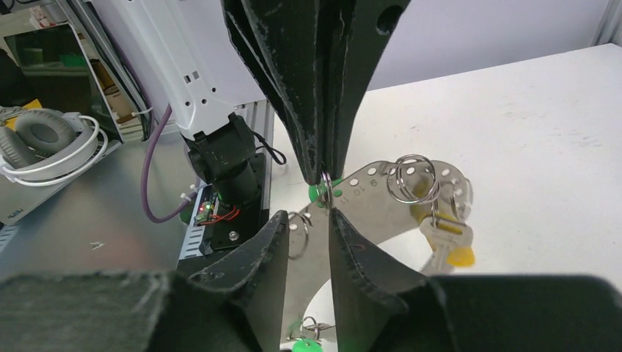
**Quick one: depth of the spot at (115, 123)? Use millimetres. Just the number.**
650

**Is the spot at (571, 166) more distant from the camera than 180 millimeters? Answer yes or no.**
yes

**Measure how much further back the spot at (558, 235) is relative to the spot at (268, 302). Use millimetres. Just the number.**
282

**Which lies at the greater depth: the spot at (37, 64) or the spot at (453, 290)?**
spot at (37, 64)

**Depth reading at the spot at (236, 224)? Use millimetres. Just the number.**
455

